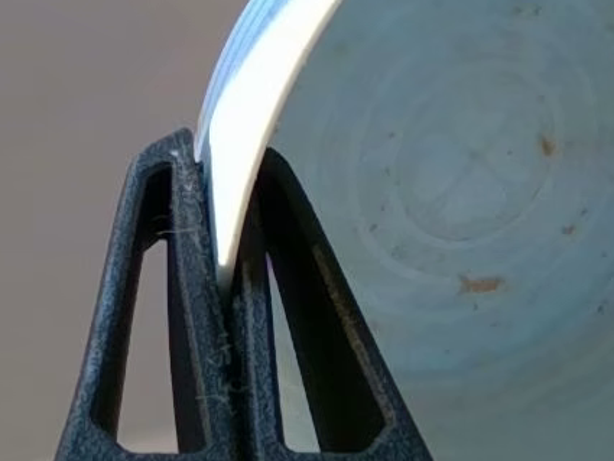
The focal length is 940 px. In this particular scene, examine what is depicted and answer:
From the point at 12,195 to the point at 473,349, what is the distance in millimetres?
172

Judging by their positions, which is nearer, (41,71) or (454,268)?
(454,268)

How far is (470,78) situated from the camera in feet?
0.565

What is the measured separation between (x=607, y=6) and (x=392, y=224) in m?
0.053

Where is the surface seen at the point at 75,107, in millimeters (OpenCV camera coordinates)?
(-82, -44, 323)

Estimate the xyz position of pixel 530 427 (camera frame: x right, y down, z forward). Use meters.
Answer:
(0.042, 0.038, 0.192)

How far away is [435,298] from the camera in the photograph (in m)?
0.187

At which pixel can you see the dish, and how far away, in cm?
[502, 156], 18.2 cm

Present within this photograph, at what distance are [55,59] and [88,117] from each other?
27mm

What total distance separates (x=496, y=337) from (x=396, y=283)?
0.084ft

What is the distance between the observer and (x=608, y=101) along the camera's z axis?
18.4 cm

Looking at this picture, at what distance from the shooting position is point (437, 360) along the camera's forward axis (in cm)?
19.0

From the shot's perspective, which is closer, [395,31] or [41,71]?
[395,31]

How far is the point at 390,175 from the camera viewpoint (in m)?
0.174

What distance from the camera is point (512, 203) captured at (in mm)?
186

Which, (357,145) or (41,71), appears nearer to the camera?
(357,145)

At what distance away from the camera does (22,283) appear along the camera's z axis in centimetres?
28.8

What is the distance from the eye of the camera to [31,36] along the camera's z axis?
33.1 centimetres
